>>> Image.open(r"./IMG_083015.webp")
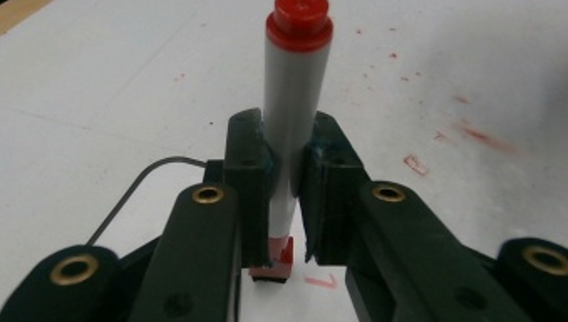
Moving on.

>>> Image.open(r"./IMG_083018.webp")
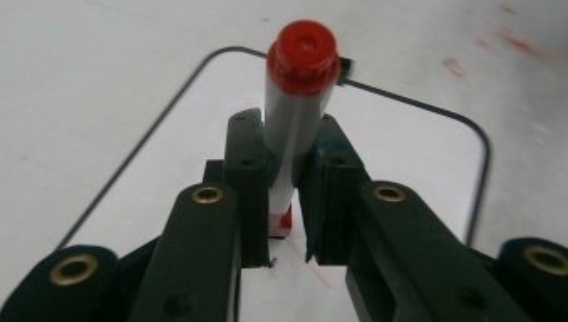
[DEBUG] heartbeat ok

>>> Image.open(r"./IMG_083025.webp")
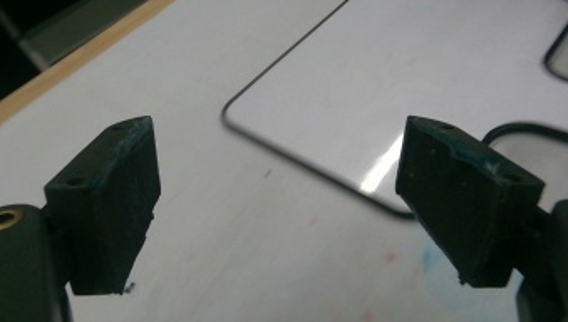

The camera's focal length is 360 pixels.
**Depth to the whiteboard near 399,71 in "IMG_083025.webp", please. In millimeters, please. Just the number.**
246

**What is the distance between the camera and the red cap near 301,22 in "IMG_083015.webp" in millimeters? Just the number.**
67

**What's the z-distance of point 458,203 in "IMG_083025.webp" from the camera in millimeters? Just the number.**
89

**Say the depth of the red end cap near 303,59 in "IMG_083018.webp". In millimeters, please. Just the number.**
67

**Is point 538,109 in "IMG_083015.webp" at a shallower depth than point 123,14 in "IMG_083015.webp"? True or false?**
True.

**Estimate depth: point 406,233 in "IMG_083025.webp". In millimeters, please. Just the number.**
175

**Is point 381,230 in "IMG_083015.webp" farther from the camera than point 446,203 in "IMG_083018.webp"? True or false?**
False.

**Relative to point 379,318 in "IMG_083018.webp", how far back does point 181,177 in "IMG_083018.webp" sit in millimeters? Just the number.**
100

